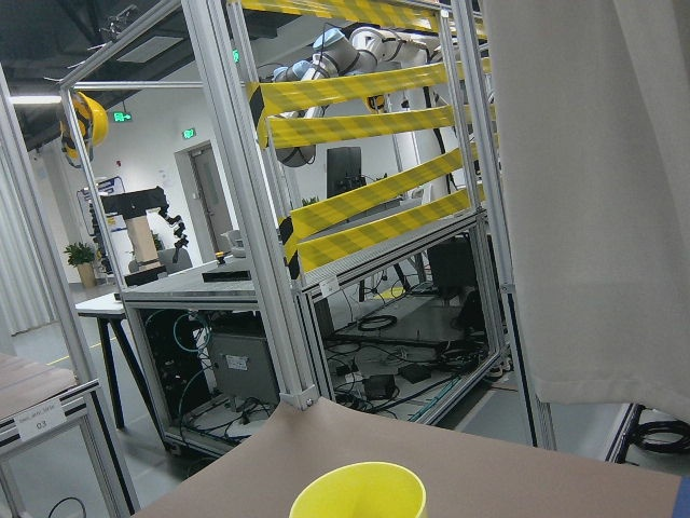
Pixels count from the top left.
**Question:** What's the depth of the spot at column 649, row 38 in this frame?
A) 1461 millimeters
B) 723 millimeters
**Answer:** B

**Question:** What's the depth of the spot at column 370, row 437 in this frame?
A) 935 millimeters
B) 515 millimeters
**Answer:** B

**Question:** What's the depth of the spot at column 49, row 385 in this frame?
A) 1041 millimeters
B) 1690 millimeters
**Answer:** A

**Question:** What's the depth of the spot at column 533, row 21 in this frame?
A) 544 millimeters
B) 2388 millimeters
C) 1458 millimeters
D) 890 millimeters
**Answer:** D

**Question:** What's the depth of the spot at column 367, row 488 in this frame?
A) 616 millimeters
B) 162 millimeters
C) 1201 millimeters
D) 316 millimeters
**Answer:** D

